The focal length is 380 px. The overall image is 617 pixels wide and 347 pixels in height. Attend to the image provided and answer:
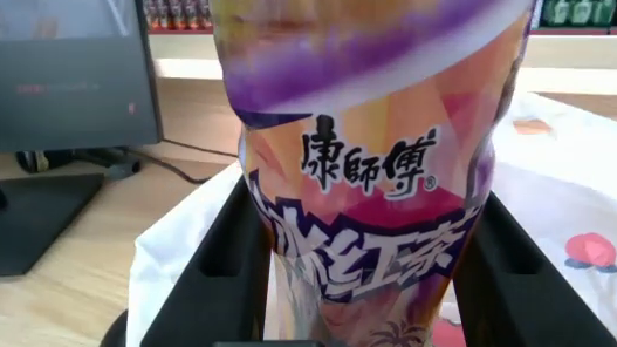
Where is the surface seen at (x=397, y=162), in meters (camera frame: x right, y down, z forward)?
(0.016, -0.002, 0.067)

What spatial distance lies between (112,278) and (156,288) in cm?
24.2

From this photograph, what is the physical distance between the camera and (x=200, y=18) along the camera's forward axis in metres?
1.717

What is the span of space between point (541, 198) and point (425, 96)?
0.207m

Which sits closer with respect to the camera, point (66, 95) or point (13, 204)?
point (66, 95)

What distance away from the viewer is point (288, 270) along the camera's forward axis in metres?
0.092

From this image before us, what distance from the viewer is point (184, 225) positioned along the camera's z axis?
212 millimetres

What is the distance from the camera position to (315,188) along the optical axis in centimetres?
7.2

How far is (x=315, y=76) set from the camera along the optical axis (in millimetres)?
60

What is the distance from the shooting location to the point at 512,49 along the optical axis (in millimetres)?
62

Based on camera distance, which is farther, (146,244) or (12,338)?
(12,338)

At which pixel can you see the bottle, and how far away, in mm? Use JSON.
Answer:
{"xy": [372, 165], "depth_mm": 68}

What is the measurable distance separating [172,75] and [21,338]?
0.271m

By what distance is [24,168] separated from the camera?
0.573 meters

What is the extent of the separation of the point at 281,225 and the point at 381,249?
22 mm

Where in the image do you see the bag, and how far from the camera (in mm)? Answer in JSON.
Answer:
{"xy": [611, 210], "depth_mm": 205}

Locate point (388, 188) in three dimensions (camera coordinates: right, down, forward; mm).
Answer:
(15, 3, 70)

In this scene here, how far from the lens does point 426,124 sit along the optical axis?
0.064m
